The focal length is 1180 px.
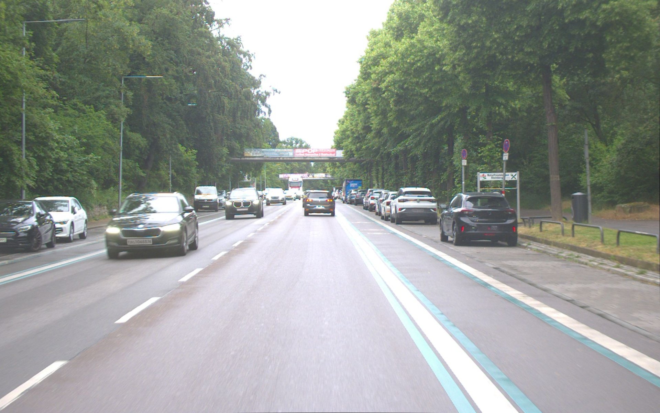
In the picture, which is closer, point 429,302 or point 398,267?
point 429,302

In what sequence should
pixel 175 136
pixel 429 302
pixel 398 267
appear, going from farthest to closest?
1. pixel 175 136
2. pixel 398 267
3. pixel 429 302

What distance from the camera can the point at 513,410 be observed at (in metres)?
8.27

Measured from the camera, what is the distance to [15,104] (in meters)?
42.7

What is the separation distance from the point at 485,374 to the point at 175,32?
228 feet

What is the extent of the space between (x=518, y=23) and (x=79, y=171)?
25591mm

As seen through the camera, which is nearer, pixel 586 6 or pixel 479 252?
pixel 479 252

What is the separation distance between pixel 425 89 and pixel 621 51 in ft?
81.0

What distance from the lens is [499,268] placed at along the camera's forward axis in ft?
76.3

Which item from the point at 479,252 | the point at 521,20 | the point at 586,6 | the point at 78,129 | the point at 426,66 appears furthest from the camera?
the point at 78,129

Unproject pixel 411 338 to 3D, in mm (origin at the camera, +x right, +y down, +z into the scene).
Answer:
(876, 1413, 12273)

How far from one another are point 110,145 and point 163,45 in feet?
36.7

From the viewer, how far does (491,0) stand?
112 feet

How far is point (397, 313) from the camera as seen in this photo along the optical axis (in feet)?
47.1

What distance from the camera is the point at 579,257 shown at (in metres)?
25.9

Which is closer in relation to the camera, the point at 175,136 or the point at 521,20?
the point at 521,20

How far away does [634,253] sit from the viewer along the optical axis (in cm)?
2334

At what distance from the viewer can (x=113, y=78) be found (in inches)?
2625

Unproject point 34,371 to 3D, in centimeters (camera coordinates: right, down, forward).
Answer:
(-241, 138, 970)

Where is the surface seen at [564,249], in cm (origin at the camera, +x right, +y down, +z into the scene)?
(575, 114, 2855)

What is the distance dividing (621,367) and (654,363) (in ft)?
1.41

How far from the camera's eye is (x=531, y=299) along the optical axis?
16645 millimetres

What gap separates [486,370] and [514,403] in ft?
5.24
